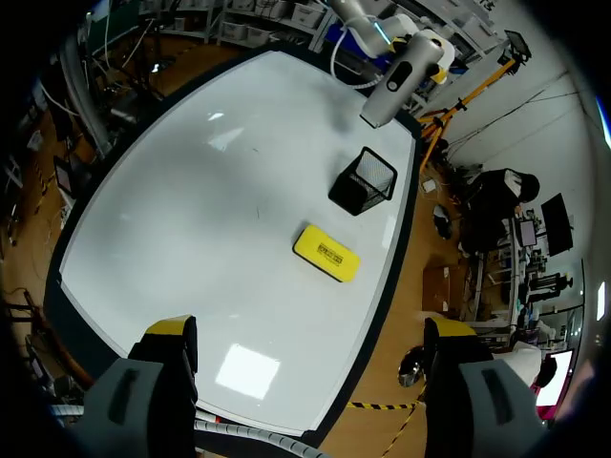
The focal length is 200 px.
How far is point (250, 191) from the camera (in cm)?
32.4
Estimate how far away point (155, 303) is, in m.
0.224
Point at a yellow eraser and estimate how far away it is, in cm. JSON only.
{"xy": [315, 245], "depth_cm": 31.7}
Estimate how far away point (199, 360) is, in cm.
22.6
